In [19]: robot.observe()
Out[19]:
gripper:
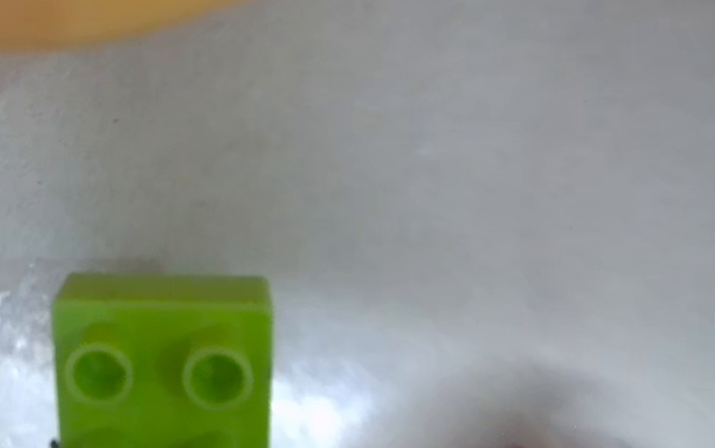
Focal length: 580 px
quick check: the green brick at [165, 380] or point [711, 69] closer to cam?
green brick at [165, 380]
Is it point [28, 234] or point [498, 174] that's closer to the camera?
point [28, 234]
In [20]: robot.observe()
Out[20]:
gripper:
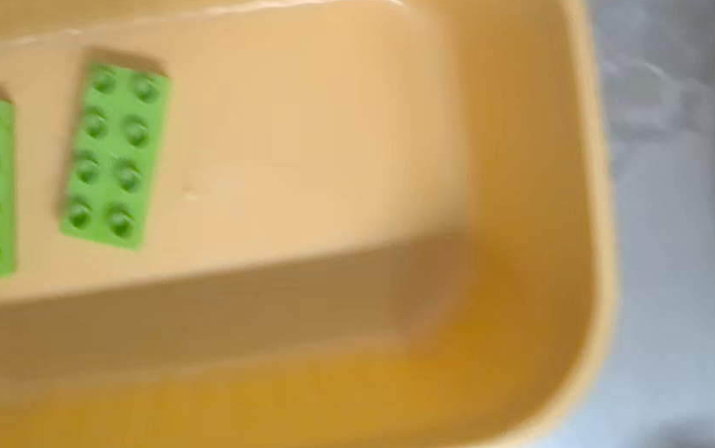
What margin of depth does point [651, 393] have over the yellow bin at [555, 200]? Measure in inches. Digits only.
3.0
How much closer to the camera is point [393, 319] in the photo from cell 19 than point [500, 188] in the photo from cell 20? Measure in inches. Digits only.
4.3
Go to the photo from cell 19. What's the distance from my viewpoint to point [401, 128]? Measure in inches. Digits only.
4.7
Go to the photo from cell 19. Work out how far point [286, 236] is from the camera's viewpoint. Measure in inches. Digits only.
4.7
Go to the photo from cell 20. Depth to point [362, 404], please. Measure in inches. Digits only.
8.5
